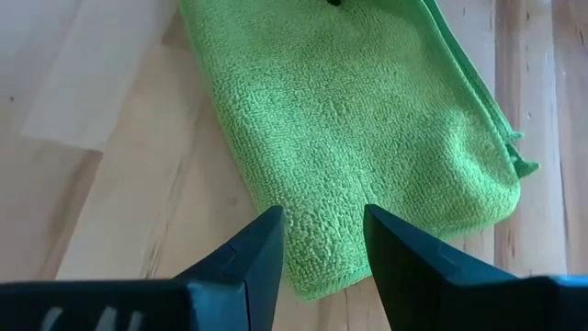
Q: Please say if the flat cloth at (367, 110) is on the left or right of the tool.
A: Right, judging by the image.
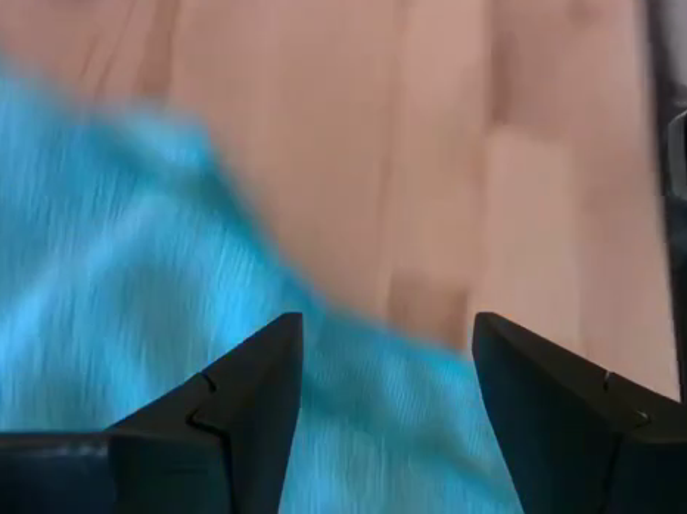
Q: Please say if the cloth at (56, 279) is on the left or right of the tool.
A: Left, judging by the image.
